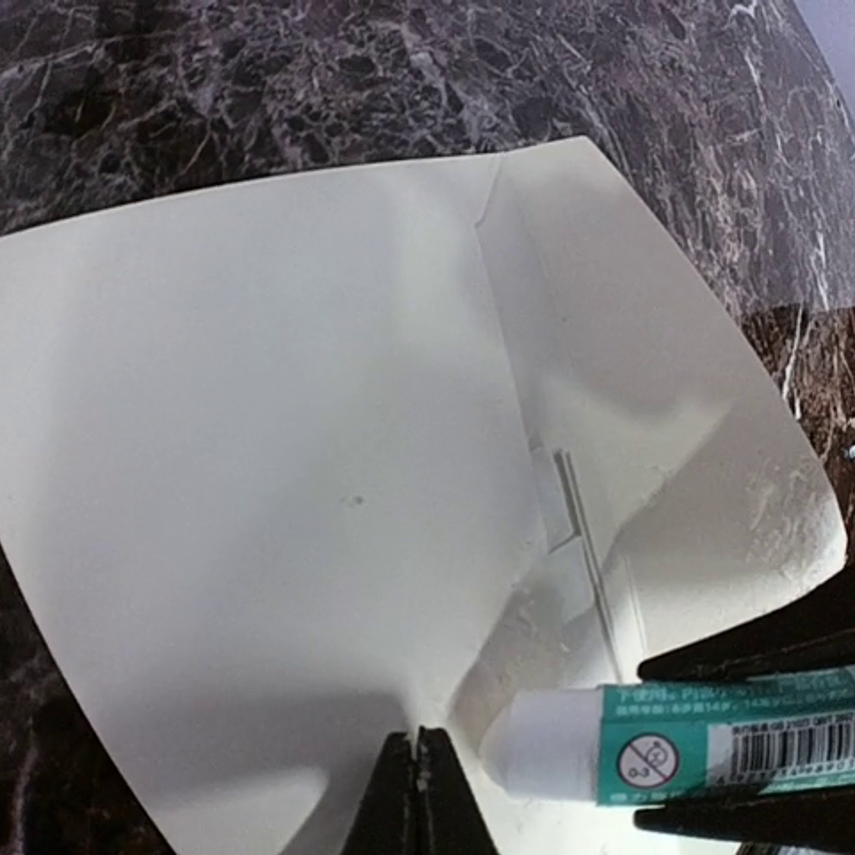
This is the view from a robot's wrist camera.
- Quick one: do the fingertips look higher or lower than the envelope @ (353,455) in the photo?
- Lower
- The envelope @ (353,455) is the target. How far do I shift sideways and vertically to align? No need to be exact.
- Left: 0 in, then up: 2 in
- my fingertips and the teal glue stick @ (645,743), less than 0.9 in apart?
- No
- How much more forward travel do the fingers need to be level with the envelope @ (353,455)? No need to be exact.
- 1 in
